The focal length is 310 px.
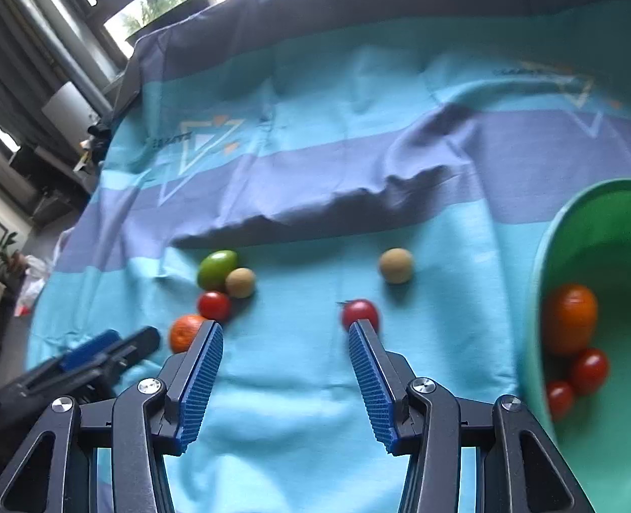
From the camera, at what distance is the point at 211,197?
366 millimetres

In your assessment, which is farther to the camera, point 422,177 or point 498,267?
point 422,177

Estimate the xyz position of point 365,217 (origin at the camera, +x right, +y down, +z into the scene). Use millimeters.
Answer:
(42, -32, 254)

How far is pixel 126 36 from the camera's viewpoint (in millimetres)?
941

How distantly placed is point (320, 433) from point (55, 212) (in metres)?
2.38

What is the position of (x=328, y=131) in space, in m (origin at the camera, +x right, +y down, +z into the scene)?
(0.018, -0.158, 0.372)

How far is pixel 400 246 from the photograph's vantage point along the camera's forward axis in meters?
0.24

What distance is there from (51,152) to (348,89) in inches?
52.78

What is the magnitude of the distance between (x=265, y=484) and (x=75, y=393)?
134 mm

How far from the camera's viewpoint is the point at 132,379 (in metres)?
0.22

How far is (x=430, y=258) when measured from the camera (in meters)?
0.22

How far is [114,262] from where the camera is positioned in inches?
14.65

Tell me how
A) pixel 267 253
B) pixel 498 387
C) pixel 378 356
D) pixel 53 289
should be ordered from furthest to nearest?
1. pixel 53 289
2. pixel 267 253
3. pixel 498 387
4. pixel 378 356

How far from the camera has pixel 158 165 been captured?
0.48 meters

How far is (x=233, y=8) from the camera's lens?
0.43 metres

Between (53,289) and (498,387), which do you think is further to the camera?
(53,289)

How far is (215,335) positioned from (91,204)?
575 mm

